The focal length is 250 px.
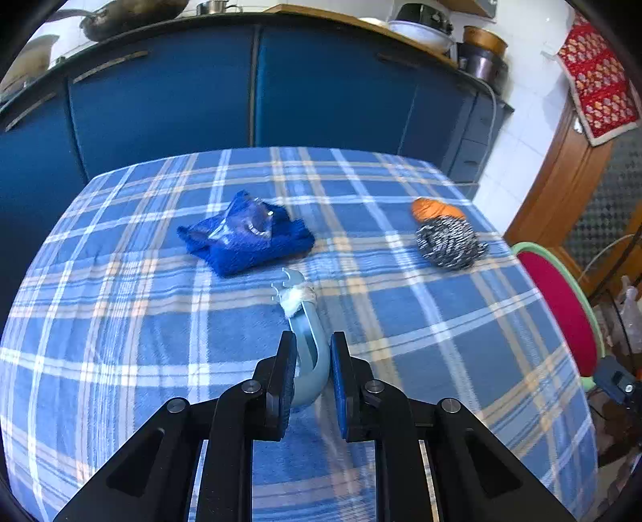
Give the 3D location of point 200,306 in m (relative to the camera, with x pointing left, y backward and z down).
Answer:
(0.072, -0.143, 0.021)

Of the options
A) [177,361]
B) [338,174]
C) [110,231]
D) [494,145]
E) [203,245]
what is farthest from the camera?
[494,145]

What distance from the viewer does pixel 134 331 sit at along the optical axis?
4.89 inches

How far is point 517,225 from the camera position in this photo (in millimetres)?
948

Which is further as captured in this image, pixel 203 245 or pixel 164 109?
pixel 164 109

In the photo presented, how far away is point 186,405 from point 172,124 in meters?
0.50

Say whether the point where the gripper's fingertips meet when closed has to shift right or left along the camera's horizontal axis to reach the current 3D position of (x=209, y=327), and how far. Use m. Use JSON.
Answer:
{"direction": "left", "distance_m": 0.062}

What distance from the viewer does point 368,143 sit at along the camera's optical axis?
628mm

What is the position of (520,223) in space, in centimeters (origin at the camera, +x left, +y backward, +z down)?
(-105.5, -92.3, -25.8)

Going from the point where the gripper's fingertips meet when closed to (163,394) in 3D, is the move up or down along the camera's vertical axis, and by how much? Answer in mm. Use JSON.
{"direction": "down", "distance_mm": 31}

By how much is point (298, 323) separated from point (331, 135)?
57.1 cm

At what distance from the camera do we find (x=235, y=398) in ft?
0.24

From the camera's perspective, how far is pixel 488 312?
161mm

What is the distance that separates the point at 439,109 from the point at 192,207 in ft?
2.76

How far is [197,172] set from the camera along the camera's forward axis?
0.26 meters

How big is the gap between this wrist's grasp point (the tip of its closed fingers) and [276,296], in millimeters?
40

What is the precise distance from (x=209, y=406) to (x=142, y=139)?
1.674 feet

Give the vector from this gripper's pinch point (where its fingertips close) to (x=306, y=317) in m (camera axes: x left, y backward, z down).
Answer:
(0.004, 0.007, -0.013)

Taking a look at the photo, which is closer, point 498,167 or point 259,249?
point 259,249

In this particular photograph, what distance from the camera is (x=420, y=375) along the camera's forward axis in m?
0.13

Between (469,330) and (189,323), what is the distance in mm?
188

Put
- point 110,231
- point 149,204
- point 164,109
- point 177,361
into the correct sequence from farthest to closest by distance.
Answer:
point 164,109 → point 149,204 → point 110,231 → point 177,361

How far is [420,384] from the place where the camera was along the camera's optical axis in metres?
0.12

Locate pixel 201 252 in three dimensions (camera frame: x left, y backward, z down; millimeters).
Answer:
(78, -157, -15)

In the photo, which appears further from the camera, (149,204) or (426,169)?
(426,169)

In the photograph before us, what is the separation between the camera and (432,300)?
0.17 metres

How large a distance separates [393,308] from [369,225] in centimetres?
8.6
